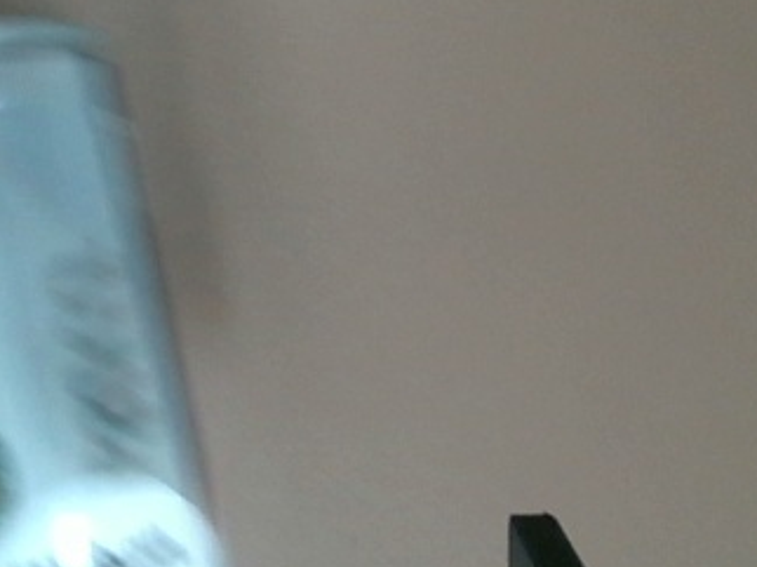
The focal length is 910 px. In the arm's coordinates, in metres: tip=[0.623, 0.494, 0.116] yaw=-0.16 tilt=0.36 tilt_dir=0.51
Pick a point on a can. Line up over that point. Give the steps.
Can: at (29, 415)
Where the gripper would land: (197, 487)
Error right in the picture ≈ -0.038 m
Error up in the picture ≈ 0.019 m
Picture right, in the arm's axes = (cos(yaw), sin(yaw)) = (cos(-0.16), sin(-0.16)) = (0.987, -0.159)
Picture up, in the arm's axes = (-sin(yaw), cos(yaw)) = (0.159, 0.987)
Move = error right * picture right + error up * picture up = -0.038 * (0.987, -0.159) + 0.019 * (0.159, 0.987) = (-0.034, 0.025) m
New position = tip + move = (0.623, 0.494) + (-0.034, 0.025) = (0.589, 0.519) m
Distance to move = sqrt((-0.034)^2 + 0.025^2) = 0.042 m
Already lined up (within 0.02 m)? 0.042 >= 0.02, so no
